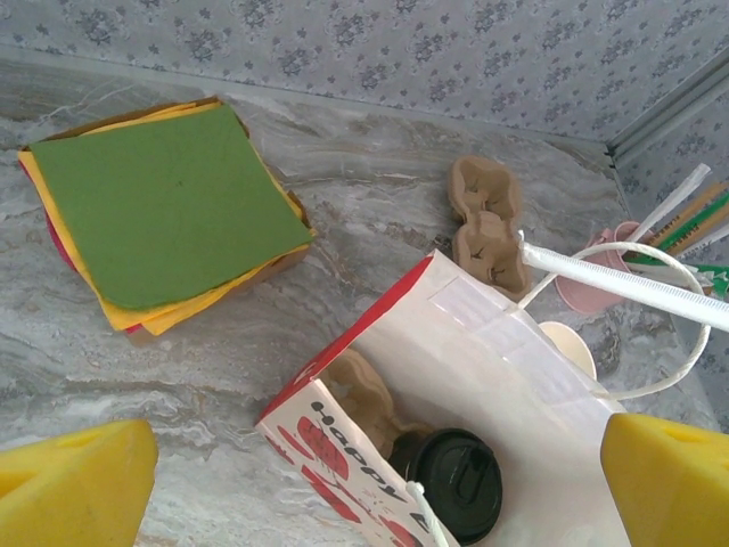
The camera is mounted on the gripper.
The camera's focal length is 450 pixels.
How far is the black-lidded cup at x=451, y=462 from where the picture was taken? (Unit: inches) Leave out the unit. 14.2
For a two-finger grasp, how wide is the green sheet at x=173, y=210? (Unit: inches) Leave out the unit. 7.8
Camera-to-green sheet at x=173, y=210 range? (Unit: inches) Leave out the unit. 17.2
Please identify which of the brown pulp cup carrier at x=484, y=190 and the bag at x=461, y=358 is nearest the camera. bag
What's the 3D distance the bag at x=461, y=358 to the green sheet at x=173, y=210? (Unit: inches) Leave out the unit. 12.1
